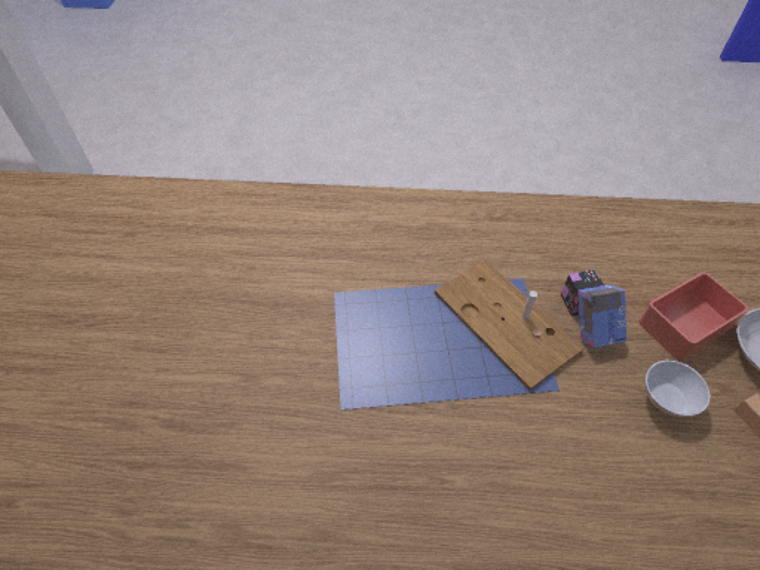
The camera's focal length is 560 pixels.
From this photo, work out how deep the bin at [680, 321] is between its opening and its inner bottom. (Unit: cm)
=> 5
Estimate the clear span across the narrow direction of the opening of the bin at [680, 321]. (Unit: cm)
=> 8
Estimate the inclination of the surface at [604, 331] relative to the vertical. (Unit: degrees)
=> 39
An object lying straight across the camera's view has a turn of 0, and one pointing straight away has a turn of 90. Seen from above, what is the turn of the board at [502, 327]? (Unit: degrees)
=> 54
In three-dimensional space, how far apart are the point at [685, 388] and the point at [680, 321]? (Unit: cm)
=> 13
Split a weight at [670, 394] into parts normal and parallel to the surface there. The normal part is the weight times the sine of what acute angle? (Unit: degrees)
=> 89
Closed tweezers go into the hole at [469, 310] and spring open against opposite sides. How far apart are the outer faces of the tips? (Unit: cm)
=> 3
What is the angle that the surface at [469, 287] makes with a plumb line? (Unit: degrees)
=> 89
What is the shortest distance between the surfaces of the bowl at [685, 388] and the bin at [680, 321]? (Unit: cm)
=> 3
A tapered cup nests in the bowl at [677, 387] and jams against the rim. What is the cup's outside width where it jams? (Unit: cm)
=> 8
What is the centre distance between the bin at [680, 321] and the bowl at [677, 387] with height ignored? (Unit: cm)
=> 15
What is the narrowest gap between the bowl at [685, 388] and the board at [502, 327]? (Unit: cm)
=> 9
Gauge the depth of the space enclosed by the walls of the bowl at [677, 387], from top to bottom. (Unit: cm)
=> 3
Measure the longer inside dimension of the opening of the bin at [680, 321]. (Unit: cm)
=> 12
